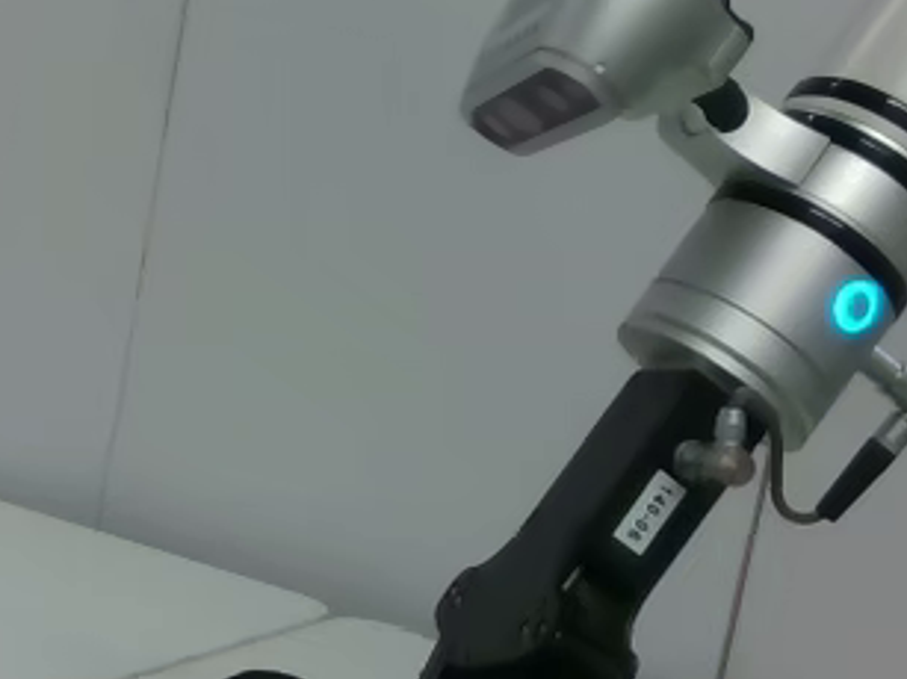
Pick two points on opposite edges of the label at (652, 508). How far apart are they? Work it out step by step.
Actual size ≈ 2.3 cm
Edges: (627, 545), (673, 479)
Size in pixels = √((673 - 627)² + (545 - 479)²) = 80 px
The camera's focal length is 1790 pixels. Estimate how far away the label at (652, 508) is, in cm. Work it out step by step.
Depth = focal length × actual size / size in pixels = 1790 × 2.3 / 80 = 51.5 cm
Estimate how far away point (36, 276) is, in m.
1.029
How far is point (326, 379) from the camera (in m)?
0.954
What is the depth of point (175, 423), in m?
0.996
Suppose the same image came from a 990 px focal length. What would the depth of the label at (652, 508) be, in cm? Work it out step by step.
Depth = focal length × actual size / size in pixels = 990 × 2.3 / 80 = 28.5 cm
